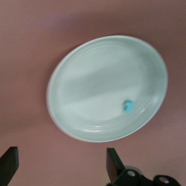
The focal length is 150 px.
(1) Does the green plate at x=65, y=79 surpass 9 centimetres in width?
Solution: yes
